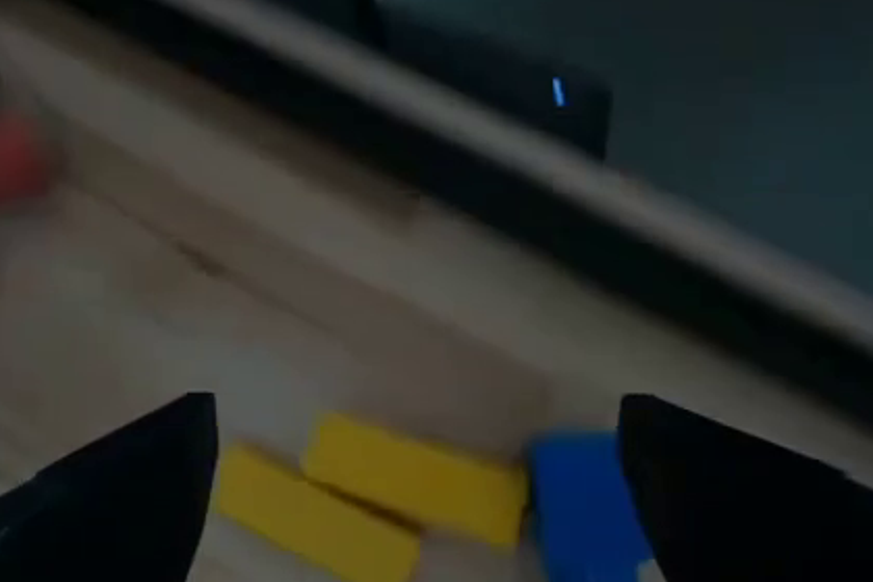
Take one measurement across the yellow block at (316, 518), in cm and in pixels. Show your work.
Actual size ≈ 2.3 cm
Opposite edges: (298, 554), (330, 493)
Size in pixels = √((330 - 298)² + (554 - 493)²) = 69 px
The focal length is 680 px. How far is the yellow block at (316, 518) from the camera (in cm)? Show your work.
Depth = focal length × actual size / size in pixels = 680 × 2.3 / 69 = 22.7 cm
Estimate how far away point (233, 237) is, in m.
0.270
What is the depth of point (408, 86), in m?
0.263
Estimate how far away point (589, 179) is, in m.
0.244
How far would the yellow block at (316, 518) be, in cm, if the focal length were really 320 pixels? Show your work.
Depth = focal length × actual size / size in pixels = 320 × 2.3 / 69 = 10.7 cm
